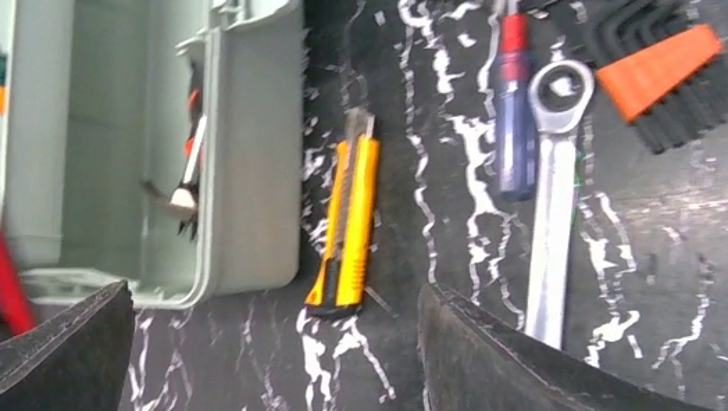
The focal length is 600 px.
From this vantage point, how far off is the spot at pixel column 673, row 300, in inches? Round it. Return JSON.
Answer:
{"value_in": 12}
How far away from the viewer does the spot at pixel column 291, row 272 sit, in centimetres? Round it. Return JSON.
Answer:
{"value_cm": 42}
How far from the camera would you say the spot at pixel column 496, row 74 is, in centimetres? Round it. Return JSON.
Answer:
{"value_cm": 37}
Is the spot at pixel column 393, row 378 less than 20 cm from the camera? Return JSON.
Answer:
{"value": false}
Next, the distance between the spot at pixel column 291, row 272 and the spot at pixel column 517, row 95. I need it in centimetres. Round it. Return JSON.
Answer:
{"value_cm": 19}
